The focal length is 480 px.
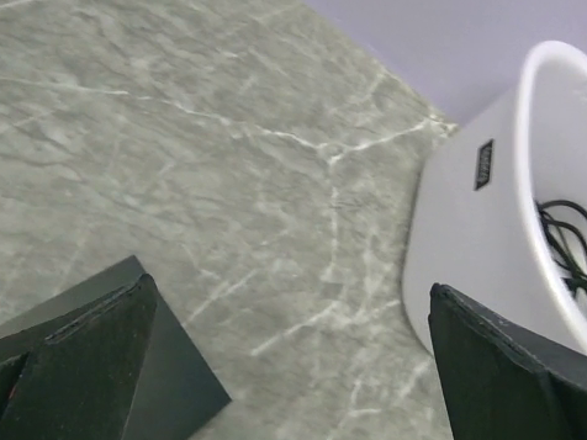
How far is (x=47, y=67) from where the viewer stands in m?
0.32

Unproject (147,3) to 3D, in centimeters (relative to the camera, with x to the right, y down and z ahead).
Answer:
(-11.2, -16.6, 37.7)

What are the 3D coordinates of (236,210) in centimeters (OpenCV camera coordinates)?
(-4.1, -0.7, 34.7)

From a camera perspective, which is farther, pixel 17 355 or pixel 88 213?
pixel 88 213

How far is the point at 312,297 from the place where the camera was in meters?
0.35

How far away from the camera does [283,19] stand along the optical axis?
17.75 inches

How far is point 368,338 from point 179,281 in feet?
0.49

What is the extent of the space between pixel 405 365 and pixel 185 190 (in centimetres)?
21.2

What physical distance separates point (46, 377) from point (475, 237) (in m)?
0.29

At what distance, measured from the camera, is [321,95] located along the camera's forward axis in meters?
0.44

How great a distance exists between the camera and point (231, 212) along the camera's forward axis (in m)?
0.34

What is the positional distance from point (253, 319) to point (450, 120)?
343 mm

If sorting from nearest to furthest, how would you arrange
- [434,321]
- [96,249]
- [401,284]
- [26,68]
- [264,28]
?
[434,321] < [96,249] < [26,68] < [401,284] < [264,28]

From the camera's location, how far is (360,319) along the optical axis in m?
0.37

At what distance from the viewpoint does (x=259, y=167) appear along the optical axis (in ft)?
1.22

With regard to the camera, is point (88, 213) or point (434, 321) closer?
point (434, 321)

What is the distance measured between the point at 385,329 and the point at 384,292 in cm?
3.0

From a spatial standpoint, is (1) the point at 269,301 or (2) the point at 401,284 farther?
(2) the point at 401,284

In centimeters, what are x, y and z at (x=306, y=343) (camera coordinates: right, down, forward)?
(0.9, 8.6, 33.4)

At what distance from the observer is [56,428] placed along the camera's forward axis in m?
0.09

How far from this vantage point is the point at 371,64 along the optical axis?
497mm

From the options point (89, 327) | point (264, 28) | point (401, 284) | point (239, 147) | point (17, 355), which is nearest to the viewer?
point (17, 355)

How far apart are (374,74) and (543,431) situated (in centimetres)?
45.7
